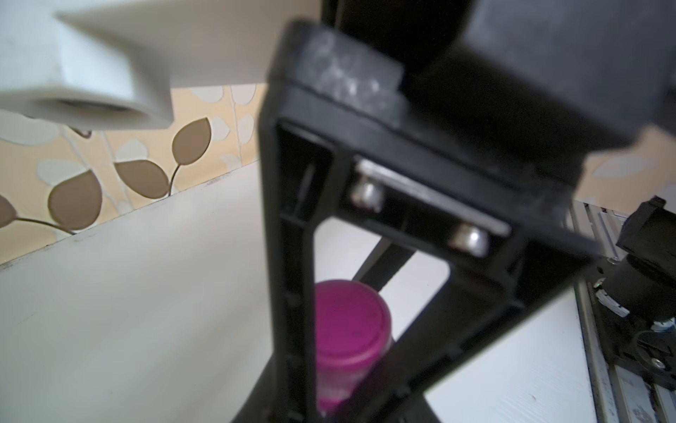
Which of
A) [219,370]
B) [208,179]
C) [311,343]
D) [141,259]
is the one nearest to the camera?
[311,343]

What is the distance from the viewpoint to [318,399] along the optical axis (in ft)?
0.235

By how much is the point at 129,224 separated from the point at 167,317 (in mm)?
243

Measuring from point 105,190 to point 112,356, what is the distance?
0.319 meters

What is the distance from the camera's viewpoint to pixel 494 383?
0.788 feet

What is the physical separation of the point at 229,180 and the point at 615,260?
74.3 cm

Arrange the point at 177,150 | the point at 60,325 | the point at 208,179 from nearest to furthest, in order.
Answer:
1. the point at 60,325
2. the point at 177,150
3. the point at 208,179

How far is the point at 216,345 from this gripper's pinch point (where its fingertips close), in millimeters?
233

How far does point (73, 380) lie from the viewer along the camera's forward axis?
0.232 m

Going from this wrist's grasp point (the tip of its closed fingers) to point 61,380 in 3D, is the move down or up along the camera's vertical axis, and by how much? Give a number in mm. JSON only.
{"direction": "down", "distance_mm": 107}

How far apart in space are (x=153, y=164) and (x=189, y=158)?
72 millimetres

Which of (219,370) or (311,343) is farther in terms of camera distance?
(219,370)

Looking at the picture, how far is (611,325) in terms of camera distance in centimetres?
28.3

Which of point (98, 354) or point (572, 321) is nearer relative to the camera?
point (98, 354)

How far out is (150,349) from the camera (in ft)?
0.839

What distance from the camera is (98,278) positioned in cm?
33.0

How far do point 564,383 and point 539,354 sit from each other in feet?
0.090

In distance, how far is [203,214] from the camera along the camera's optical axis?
0.456 meters

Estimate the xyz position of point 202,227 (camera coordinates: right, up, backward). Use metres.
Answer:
(-0.244, -0.031, -0.425)

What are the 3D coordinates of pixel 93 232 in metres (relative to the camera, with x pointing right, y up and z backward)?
(-0.423, -0.036, -0.406)

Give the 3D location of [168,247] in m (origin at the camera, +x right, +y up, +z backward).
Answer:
(-0.275, -0.057, -0.382)

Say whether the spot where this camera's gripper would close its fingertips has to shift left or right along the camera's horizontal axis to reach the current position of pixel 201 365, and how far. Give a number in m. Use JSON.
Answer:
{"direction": "left", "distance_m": 0.142}

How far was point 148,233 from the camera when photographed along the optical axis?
0.407m

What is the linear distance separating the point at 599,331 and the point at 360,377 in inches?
15.16

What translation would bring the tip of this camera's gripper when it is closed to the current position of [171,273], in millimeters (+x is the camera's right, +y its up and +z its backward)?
(-239, -36, -245)

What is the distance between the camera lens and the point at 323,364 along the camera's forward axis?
0.237 feet

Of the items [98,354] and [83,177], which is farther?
[83,177]
